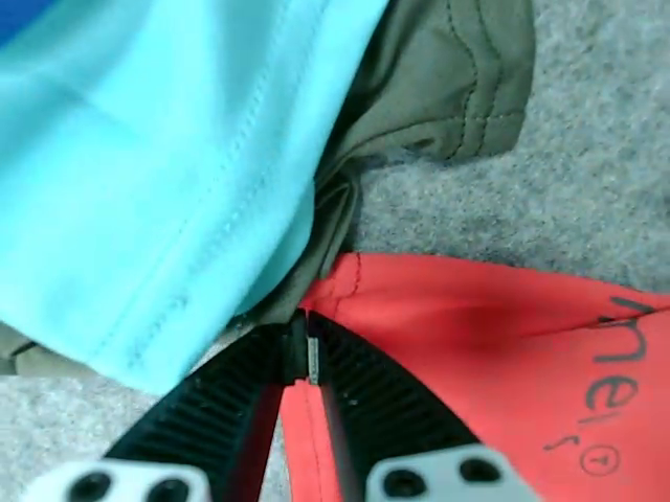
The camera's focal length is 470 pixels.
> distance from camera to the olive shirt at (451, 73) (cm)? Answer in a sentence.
The depth of the olive shirt at (451, 73) is 9.6cm.
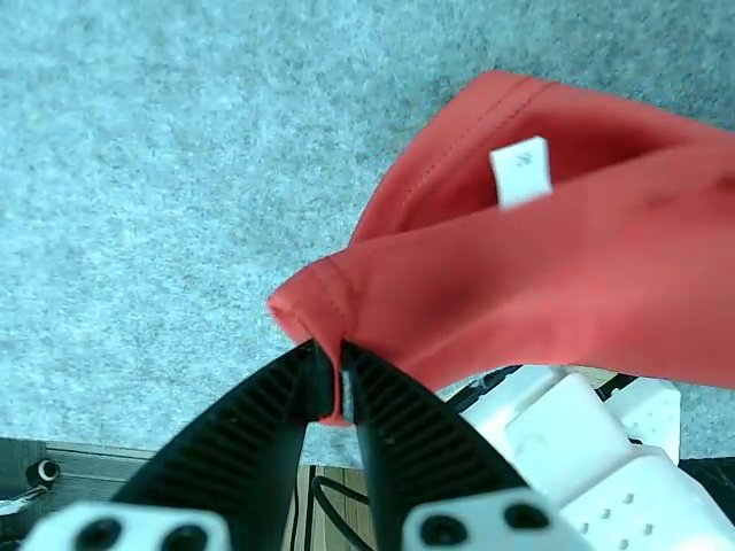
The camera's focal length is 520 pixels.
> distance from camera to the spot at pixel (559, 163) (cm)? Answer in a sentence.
The depth of the spot at pixel (559, 163) is 16.9cm.
